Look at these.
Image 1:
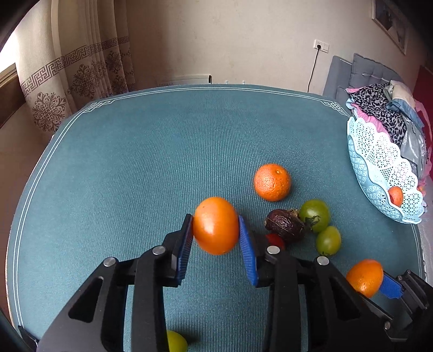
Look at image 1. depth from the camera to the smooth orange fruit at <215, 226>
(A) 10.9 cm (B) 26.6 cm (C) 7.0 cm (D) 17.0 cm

(A)

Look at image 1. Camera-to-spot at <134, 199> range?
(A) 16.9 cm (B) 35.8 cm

(A)

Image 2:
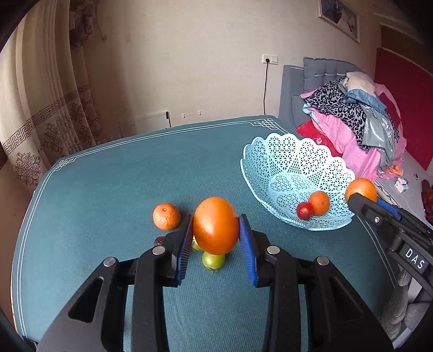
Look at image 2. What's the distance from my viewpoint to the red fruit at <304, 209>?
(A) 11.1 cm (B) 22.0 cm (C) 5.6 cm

(B)

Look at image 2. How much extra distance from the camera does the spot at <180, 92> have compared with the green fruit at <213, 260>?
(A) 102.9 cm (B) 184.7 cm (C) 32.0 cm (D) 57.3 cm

(A)

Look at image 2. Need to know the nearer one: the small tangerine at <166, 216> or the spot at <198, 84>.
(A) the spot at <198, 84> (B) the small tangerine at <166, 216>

(B)

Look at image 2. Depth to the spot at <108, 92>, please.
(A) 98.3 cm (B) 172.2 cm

(A)

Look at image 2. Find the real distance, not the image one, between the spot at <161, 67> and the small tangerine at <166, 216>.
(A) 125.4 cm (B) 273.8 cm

(A)

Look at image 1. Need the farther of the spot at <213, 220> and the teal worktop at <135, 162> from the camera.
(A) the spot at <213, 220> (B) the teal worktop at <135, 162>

(B)

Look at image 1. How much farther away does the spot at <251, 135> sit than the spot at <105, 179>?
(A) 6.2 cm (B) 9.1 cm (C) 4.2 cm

(A)

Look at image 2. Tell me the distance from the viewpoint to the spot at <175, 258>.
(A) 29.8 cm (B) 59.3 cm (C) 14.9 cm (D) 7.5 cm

(D)

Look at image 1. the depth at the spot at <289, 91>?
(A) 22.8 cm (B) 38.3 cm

(B)

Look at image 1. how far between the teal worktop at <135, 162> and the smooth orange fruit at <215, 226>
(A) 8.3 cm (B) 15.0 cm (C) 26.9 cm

(B)

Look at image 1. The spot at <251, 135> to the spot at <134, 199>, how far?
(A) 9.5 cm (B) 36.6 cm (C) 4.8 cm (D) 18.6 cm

(D)

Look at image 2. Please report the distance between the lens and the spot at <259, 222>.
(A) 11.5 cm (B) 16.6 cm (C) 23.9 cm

(C)

